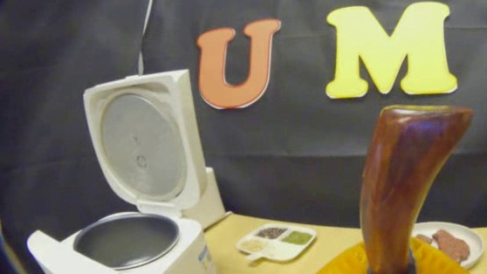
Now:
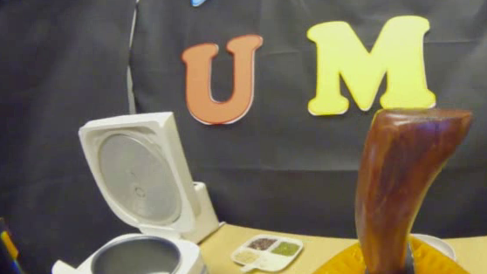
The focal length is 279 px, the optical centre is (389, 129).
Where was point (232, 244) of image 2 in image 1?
[239, 233]
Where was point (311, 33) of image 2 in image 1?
[331, 17]
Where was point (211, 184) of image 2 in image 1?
[220, 171]
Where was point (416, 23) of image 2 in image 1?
[436, 9]
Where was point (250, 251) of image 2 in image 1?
[257, 240]
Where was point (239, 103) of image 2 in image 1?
[254, 86]
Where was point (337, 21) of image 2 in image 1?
[357, 6]
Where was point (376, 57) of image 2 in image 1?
[397, 41]
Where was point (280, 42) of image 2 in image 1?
[299, 26]
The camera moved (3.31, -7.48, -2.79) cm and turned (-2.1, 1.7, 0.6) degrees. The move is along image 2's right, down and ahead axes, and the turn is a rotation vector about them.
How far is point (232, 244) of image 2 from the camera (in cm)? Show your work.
Same point in image 1: (239, 233)
Lens distortion: too large to triangulate
Estimated depth ≈ 61.5 cm
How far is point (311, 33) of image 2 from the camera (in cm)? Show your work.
Same point in image 1: (331, 17)
Lens distortion: too large to triangulate
Estimated depth ≈ 75.5 cm
